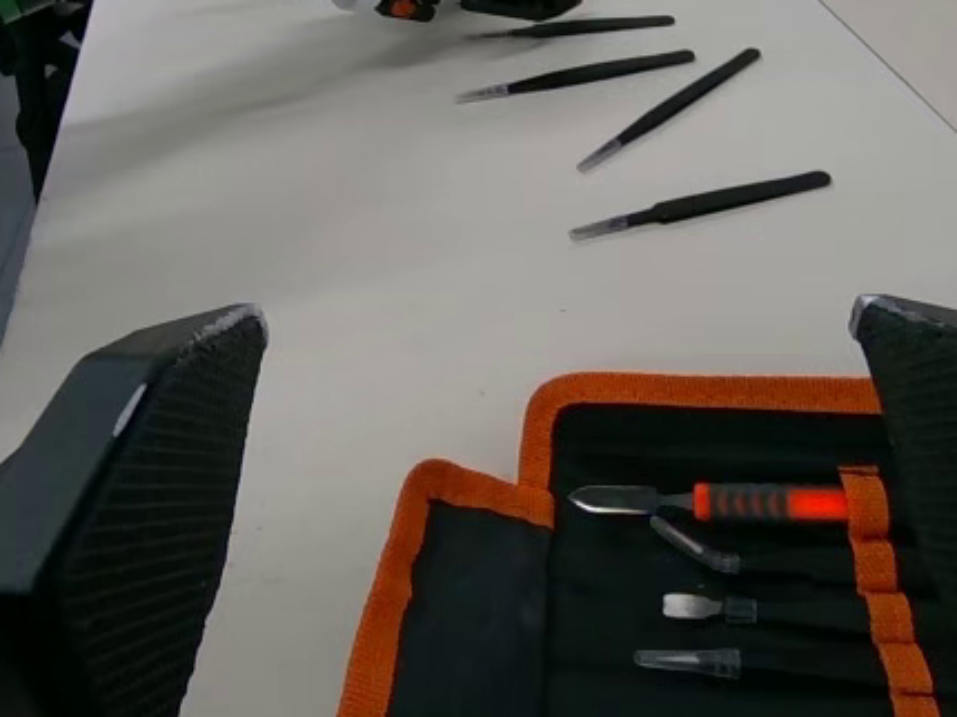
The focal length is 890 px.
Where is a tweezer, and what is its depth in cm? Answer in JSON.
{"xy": [590, 74], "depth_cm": 41.8}
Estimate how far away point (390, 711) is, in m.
0.20
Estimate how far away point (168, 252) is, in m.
0.36
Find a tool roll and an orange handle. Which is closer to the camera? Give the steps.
Tool roll: pixel (866, 693), depth ≈ 20.9 cm
Orange handle: pixel (713, 499), depth ≈ 23.9 cm
Comparison: 20.9 < 23.9
Closer: tool roll
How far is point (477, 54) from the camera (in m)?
0.45
